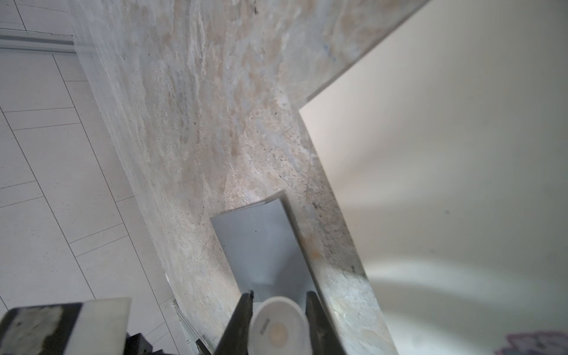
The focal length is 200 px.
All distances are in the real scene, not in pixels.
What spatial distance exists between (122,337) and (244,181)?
3.85 inches

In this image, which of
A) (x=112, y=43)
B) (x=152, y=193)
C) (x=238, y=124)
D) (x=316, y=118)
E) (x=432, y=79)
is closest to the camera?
(x=432, y=79)

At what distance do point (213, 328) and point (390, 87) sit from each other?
42.4 cm

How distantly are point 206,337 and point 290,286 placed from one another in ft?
1.429

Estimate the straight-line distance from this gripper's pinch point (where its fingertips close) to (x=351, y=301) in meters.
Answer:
0.042

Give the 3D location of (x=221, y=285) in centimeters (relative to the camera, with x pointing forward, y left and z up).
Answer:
(24.7, 6.5, -10.9)

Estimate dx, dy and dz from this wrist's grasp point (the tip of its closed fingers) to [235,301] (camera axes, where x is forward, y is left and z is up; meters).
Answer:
(0.135, 0.044, -0.068)

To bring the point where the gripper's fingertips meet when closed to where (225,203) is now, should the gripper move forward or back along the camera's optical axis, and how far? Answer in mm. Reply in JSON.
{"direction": "forward", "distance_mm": 76}

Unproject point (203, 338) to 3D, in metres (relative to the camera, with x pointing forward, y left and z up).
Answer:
(0.473, 0.167, -0.326)

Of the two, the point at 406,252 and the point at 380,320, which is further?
the point at 380,320

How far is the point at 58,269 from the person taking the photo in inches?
19.75

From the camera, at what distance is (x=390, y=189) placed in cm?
7.0

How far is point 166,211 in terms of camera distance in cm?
33.2

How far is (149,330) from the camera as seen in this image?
62.8 cm

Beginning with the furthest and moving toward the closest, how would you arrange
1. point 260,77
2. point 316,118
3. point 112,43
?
1. point 112,43
2. point 260,77
3. point 316,118

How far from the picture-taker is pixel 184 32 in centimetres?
13.3

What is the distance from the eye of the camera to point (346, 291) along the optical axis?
102mm

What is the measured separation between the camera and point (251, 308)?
3.17 inches

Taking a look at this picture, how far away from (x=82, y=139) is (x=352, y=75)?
717 mm

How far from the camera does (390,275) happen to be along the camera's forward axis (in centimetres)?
7.9

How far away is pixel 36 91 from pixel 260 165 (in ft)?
2.293

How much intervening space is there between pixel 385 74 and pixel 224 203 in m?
0.143

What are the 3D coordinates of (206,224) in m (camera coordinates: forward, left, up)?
(0.220, 0.075, -0.034)

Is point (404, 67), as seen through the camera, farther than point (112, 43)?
No

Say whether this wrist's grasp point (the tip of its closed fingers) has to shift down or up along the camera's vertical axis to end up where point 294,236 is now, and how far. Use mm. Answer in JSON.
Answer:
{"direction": "up", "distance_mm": 25}

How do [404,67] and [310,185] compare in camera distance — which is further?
[310,185]

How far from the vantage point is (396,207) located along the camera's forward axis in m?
0.071
